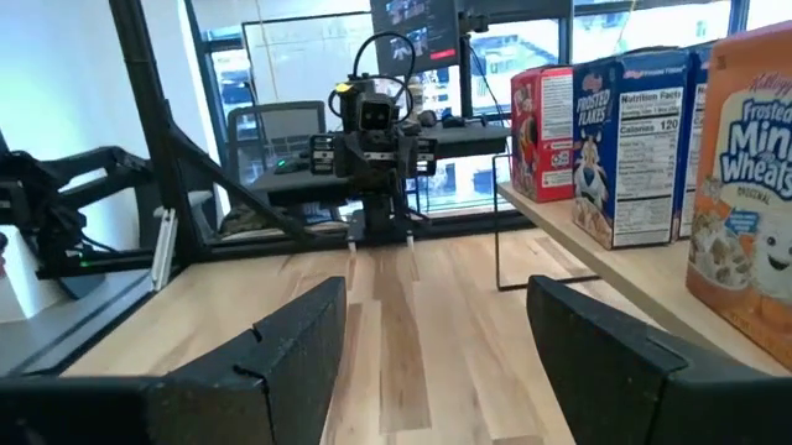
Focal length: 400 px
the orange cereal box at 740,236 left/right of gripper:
Right.
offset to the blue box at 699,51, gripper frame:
16 cm to the right, then 7 cm up, then 16 cm forward.
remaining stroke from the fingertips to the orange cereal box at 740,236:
6 cm.
